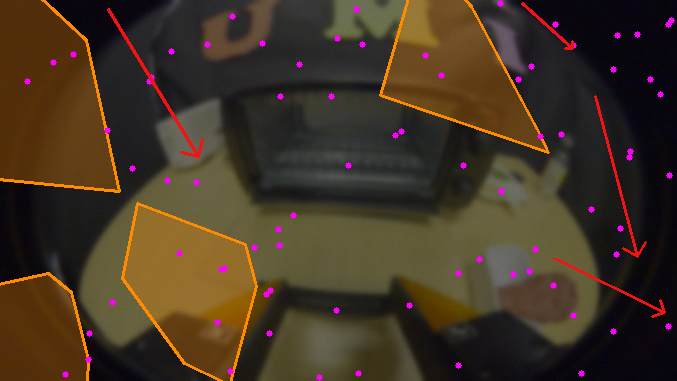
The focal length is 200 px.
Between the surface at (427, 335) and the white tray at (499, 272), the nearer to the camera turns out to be the surface at (427, 335).
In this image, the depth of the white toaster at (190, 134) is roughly 40.0 centimeters.
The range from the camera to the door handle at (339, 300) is 14.0 centimeters.
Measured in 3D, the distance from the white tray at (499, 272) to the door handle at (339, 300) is 21.6 centimeters.
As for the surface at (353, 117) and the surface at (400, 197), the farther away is the surface at (353, 117).
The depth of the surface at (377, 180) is 29.6 centimeters.
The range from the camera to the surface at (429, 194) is 28.0 centimeters.
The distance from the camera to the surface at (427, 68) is 48.6 centimeters.
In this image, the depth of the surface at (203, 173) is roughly 45.7 centimeters.
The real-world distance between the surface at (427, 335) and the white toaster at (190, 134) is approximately 59.7 centimeters.
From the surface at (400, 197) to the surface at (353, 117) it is 26.1 centimeters.
